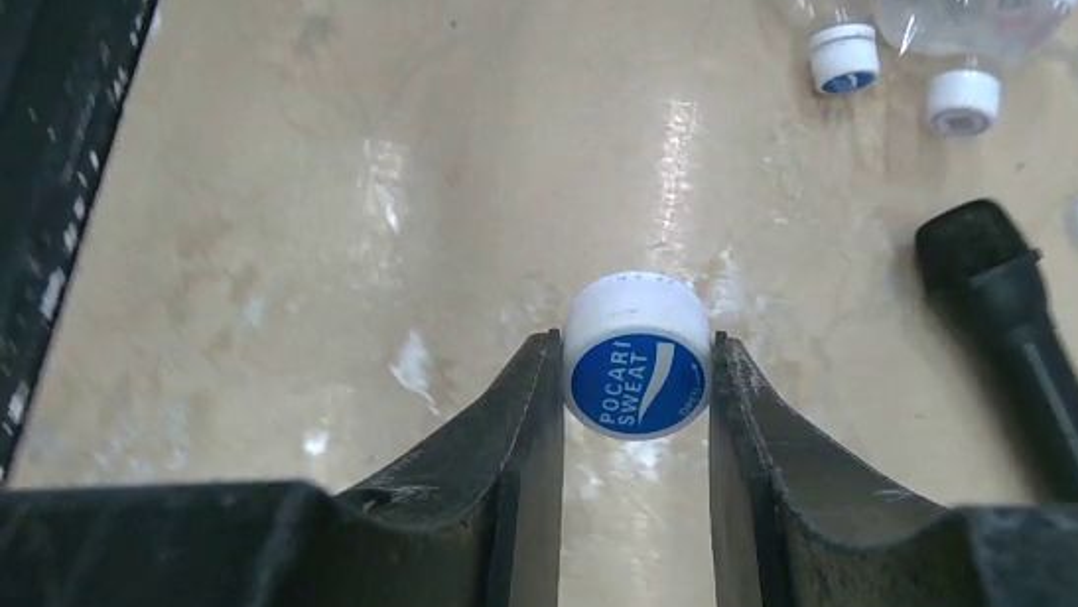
After exchanging the two side halves of this picture, would the left half contain the black microphone at x=978, y=269?
Yes
To hold on to the white cap at x=966, y=97 with a single half-width crop, which side should I cut away, right or left?
Left
Would `dist(the white cap at x=966, y=97) > dist(the blue label at x=637, y=387)` evaluate to true, with dist measured from the camera?
Yes
To slide the blue label at x=637, y=387 away from the white cap at x=966, y=97, which way should I push it, right or left, from the camera's view?
Left
Looking at this photo's reflection in a mirror, which side of the picture is the black microphone at x=978, y=269 on, right or left?
Left
Does the black microphone at x=978, y=269 fail to be farther from the camera than the blue label at x=637, y=387?
No
